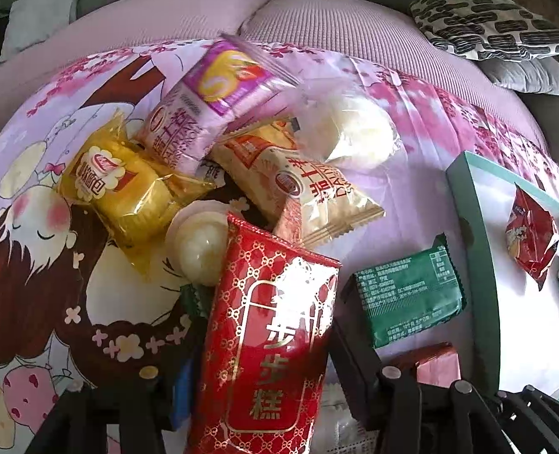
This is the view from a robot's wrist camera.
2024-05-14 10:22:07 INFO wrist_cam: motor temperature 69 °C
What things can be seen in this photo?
Several wrapped snacks or sweets in different colours lie on a cartoon-patterned cloth, with a green-rimmed white tray, a pink sofa, cushions and black gripper parts around them.
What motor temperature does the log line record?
The log line records a motor temperature of 69 °C.
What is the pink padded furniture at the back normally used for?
It looks like a sofa, which is normally used for sitting on.
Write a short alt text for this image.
Black gripper fingers reach towards a pile of colourful wrapped treats on a cartoon-print cloth.
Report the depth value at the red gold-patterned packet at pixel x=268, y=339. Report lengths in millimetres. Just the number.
85
